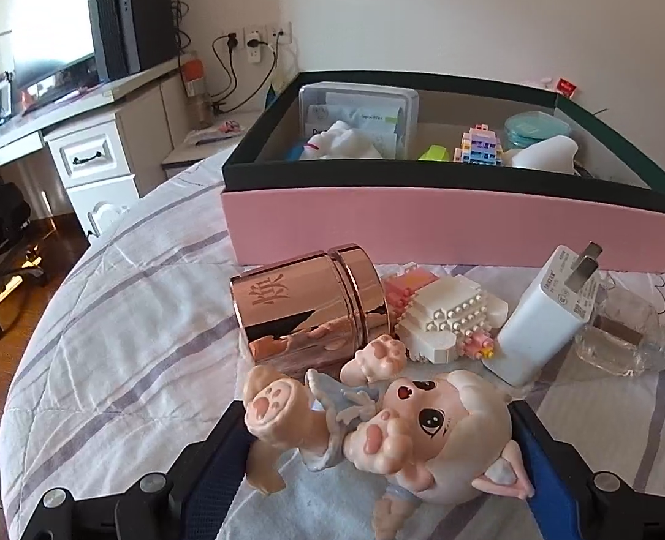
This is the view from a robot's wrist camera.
depth reading for the surface at (319, 5) (cm) = 107.0
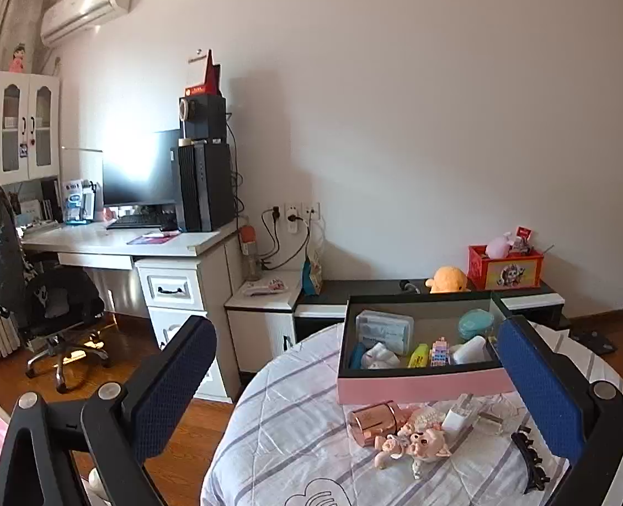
depth reading for the surface at (223, 156) (cm) = 145.5
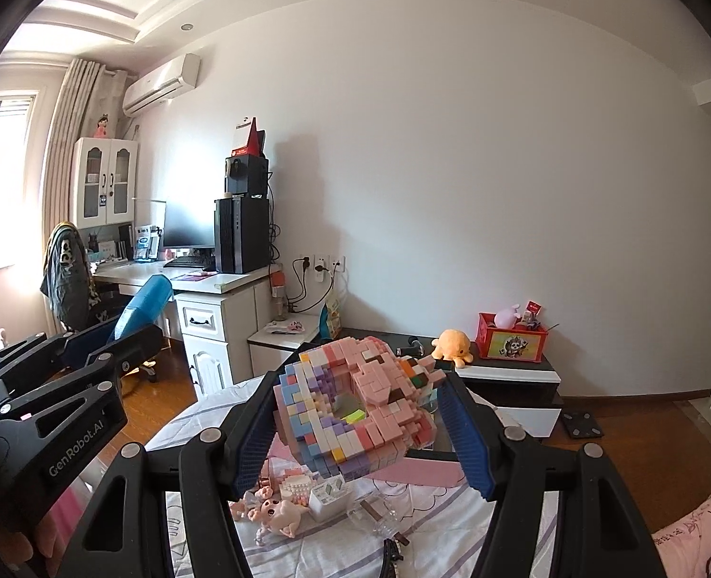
depth reading for the surface at (337, 197) (cm) = 148.0
